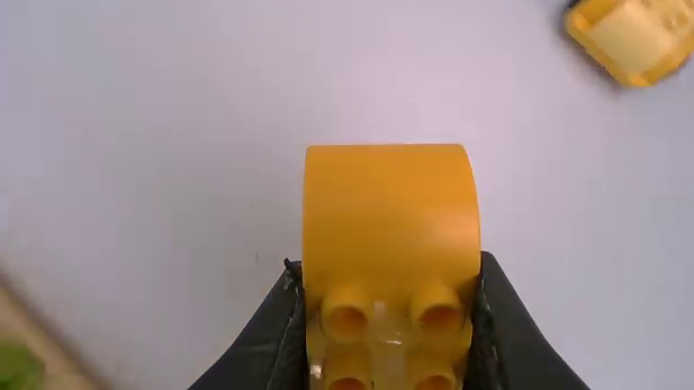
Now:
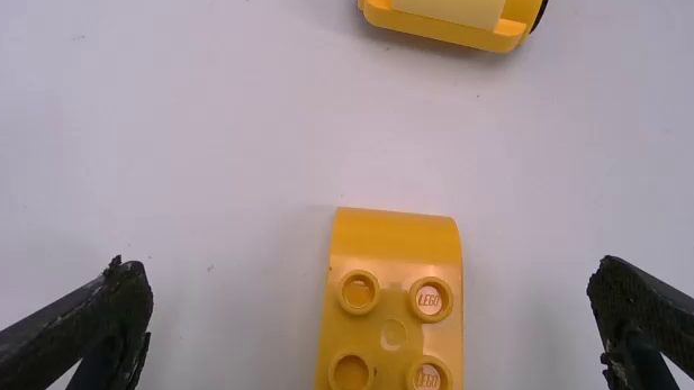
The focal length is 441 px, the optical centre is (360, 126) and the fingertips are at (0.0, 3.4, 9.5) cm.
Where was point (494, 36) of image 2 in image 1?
[625, 79]
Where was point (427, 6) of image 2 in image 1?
[606, 44]
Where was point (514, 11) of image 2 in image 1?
[647, 74]
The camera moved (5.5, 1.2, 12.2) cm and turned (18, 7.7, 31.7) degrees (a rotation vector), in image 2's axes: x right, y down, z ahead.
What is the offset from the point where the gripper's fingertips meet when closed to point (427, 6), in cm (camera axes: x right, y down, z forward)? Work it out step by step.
In image 1: (606, 44)
Lens distortion: small
Without the rotation = (606, 44) rotated by (-18, -7.7, -31.7) degrees = (491, 87)
Parallax in y = 87 - 6 = 81 px
Pixels from centre = 87 - 126 = -39 px
Depth = (focal length × move down - pixels from centre × move ahead) / parallax = (441 × 1.2 - (-39) × 12.2) / 81 = (529.2 - (-475.8)) / 81 = 1005 / 81 = 12.4 cm
Right of the camera = (x - centre x) × depth / focal length = (427 - 360) × 12.4 / 441 = 1.9 cm
Down from the camera = (y - centre y) × depth / focal length = (6 - 126) × 12.4 / 441 = -3.4 cm
From the fingertips = (right, down, depth) - fingertips = (1.9, -3.4, 12.4) - (0.0, 3.4, 9.5) = (1.9, -6.8, 2.9) cm
Would closing now pinch that exact spot? no
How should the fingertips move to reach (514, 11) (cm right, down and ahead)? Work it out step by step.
In image 1: (647, 74)
Lens distortion: small
Without the rotation = (647, 74) rotated by (-18, -7.7, -31.7) degrees = (537, 91)
Parallax in y = 91 - 11 = 80 px
Pixels from centre = 91 - 126 = -35 px
Depth = (focal length × move down - pixels from centre × move ahead) / parallax = (441 × 1.2 - (-35) × 12.2) / 80 = (529.2 - (-427)) / 80 = 956.2 / 80 = 12.0 cm
Right of the camera = (x - centre x) × depth / focal length = (514 - 360) × 12.0 / 441 = 4.2 cm
Down from the camera = (y - centre y) × depth / focal length = (11 - 126) × 12.0 / 441 = -3.1 cm
From the fingertips = (right, down, depth) - fingertips = (4.2, -3.1, 12.0) - (0.0, 3.4, 9.5) = (4.2, -6.5, 2.5) cm
Would closing now pinch that exact spot? no
